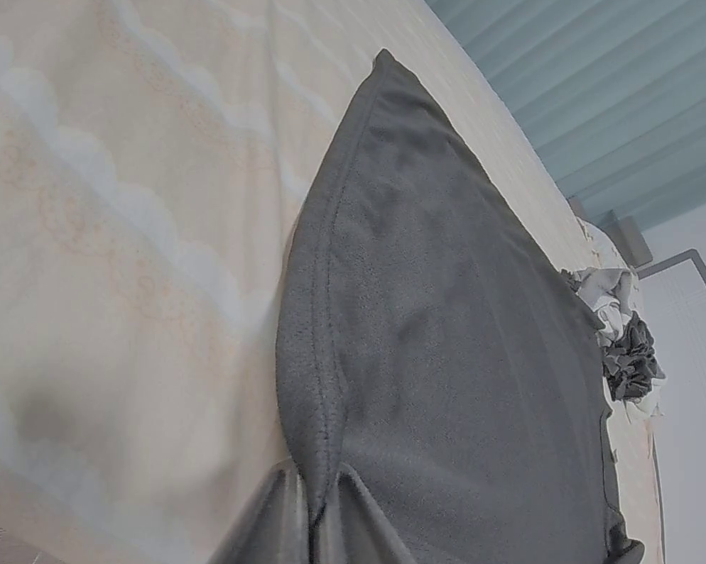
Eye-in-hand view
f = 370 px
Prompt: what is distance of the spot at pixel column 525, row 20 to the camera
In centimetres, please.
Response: Its depth is about 126.8cm.

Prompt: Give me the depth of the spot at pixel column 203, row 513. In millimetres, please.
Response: 90mm.

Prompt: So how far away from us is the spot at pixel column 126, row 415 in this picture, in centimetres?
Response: The camera is 8.4cm from the spot at pixel column 126, row 415.

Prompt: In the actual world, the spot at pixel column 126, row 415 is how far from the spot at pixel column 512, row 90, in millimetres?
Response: My estimate is 1822mm.

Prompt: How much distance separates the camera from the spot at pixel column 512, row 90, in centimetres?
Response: 148.0cm or so.

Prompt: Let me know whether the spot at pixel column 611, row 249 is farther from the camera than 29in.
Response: yes

